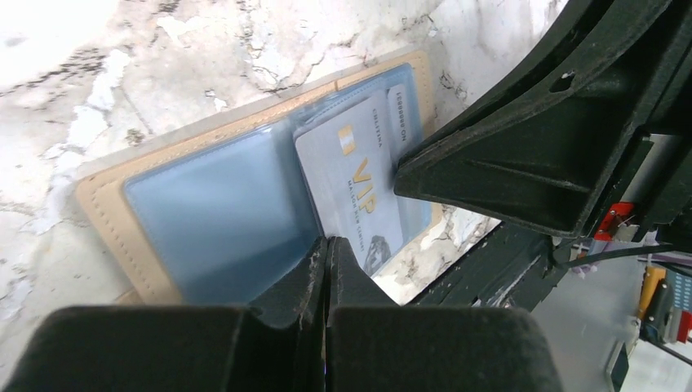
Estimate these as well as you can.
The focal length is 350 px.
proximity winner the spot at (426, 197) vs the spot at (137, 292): the spot at (137, 292)
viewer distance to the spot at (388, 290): 212 mm
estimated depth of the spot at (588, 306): 480 mm
